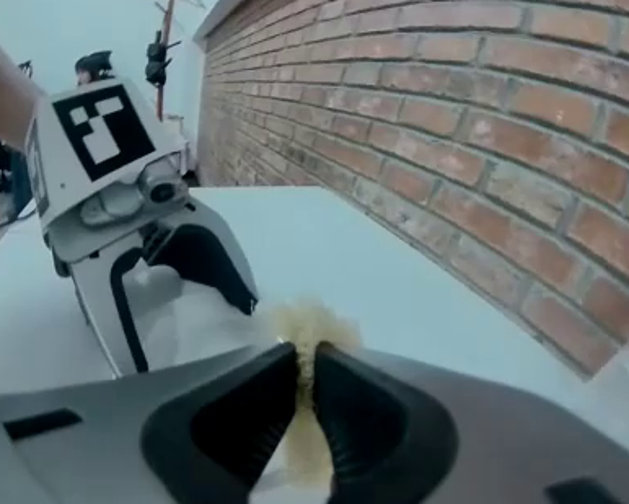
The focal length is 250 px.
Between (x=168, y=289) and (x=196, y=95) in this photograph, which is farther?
(x=196, y=95)

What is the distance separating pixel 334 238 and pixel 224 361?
0.320 m

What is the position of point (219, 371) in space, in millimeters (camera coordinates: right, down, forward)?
(-32, 41, 77)

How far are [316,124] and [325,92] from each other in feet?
0.289

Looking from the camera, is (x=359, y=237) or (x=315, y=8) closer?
(x=359, y=237)

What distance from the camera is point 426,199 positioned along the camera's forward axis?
0.389 metres

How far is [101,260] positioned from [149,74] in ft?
4.407

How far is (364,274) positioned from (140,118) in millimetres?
297

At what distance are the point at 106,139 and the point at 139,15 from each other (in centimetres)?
301.7

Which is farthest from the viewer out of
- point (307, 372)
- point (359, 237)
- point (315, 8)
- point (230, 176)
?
point (230, 176)

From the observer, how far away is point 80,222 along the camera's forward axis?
0.113 metres

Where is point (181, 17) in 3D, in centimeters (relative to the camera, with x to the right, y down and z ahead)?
(-128.0, -224.3, 154.8)

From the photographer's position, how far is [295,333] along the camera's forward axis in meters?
0.119

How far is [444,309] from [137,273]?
0.365m

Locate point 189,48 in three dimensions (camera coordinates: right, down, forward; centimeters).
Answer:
(-122.3, -198.0, 175.2)

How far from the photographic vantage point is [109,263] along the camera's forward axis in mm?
126

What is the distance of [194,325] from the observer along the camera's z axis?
197mm

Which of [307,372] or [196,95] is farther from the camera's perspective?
[196,95]

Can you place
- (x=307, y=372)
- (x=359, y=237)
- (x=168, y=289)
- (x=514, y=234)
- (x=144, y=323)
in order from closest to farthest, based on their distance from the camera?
(x=307, y=372) < (x=144, y=323) < (x=168, y=289) < (x=514, y=234) < (x=359, y=237)

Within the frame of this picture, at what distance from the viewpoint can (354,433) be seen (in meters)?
0.076

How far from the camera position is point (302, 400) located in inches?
4.19

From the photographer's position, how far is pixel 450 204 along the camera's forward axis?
355 millimetres

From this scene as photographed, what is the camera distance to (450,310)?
11.74 inches
